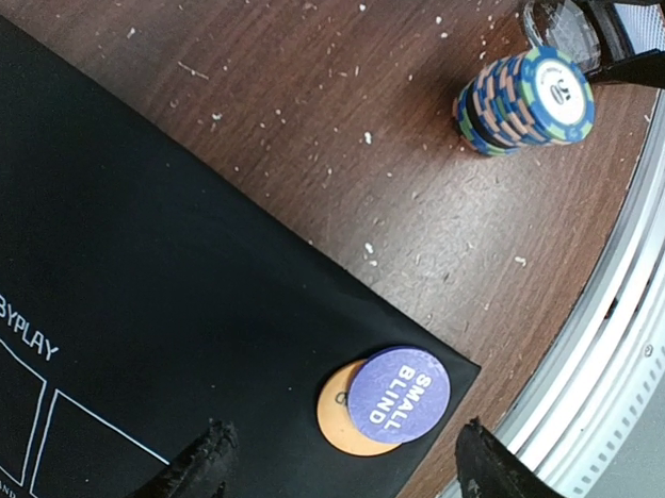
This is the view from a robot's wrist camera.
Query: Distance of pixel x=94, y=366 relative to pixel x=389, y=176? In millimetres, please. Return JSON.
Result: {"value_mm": 166}
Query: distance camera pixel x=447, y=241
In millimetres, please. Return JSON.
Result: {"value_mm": 165}
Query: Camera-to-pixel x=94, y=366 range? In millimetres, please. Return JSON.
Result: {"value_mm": 138}
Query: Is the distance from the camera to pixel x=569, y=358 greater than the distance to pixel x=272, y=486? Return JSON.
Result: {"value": true}
